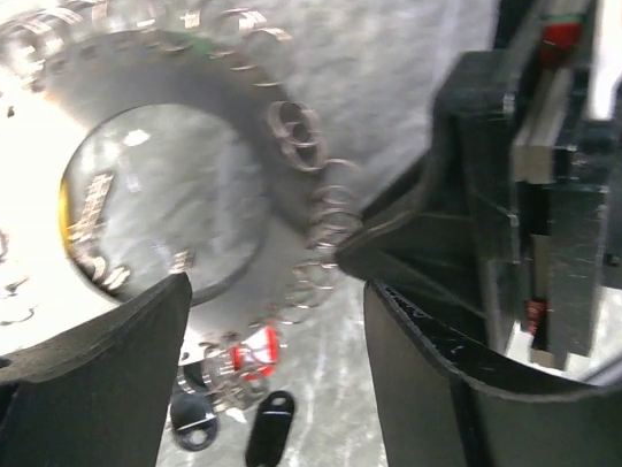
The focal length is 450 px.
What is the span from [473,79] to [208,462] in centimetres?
22.2

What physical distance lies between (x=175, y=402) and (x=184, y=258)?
7.1 centimetres

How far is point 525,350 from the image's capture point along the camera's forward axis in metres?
0.298

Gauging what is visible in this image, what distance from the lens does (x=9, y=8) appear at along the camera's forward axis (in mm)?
150

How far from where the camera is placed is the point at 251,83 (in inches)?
7.36

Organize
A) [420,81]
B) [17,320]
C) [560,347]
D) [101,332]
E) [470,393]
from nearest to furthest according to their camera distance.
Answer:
[470,393] → [101,332] → [560,347] → [17,320] → [420,81]

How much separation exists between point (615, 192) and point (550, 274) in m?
0.024

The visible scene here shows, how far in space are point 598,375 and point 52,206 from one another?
1.206ft

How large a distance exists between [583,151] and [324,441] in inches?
8.65

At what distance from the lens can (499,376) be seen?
0.238ft

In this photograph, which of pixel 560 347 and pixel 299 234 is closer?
pixel 560 347

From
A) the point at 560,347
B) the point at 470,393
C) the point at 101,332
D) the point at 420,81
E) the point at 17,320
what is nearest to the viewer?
the point at 470,393

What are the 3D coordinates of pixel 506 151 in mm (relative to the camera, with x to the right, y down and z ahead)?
(41, -17, 96)

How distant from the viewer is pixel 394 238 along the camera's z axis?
158 mm

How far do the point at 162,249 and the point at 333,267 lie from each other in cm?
8.3

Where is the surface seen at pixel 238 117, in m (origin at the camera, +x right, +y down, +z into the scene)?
(-0.031, -0.049, 0.189)

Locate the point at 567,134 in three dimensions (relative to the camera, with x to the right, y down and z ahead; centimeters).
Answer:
(4.8, -1.9, 8.5)

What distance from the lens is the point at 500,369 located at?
0.077 m

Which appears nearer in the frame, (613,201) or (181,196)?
(613,201)

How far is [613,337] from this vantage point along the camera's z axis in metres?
0.327

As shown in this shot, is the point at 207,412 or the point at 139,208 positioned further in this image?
the point at 207,412

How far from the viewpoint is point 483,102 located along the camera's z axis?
0.092m

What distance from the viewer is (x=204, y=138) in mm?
186
